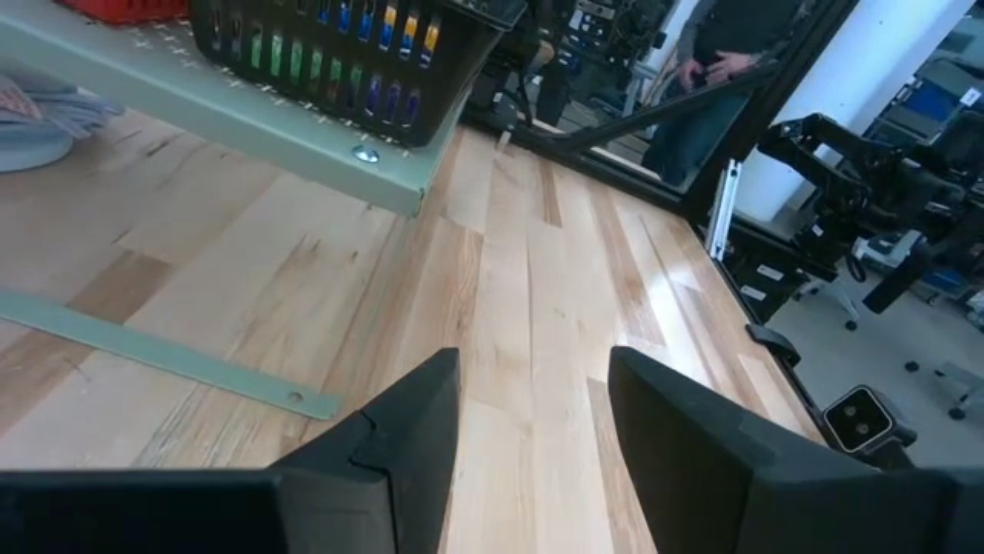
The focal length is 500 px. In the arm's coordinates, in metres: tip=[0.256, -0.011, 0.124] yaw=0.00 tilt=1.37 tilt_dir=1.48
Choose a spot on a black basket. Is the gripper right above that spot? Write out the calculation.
Black basket: pixel (380, 60)
Where the gripper would land: below the picture
Gap right in the picture: about -0.063 m
Gap up in the picture: about 0.099 m
Picture right, in the arm's axes = (cos(yaw), sin(yaw)) = (cos(0.00), sin(0.00)) = (1.000, 0.000)
Picture up, in the arm's axes = (-sin(yaw), cos(yaw)) = (0.000, 1.000)
Move = gap right * picture right + gap up * picture up = -0.063 * (1.000, 0.000) + 0.099 * (0.000, 1.000) = (-0.063, 0.099) m
Goal = tip + move = (0.256, -0.011) + (-0.063, 0.099) = (0.193, 0.088) m
Distance to move = sqrt((-0.063)^2 + 0.099^2) = 0.117 m
Lined up (within 0.02 m)? 0.117 >= 0.02, so no
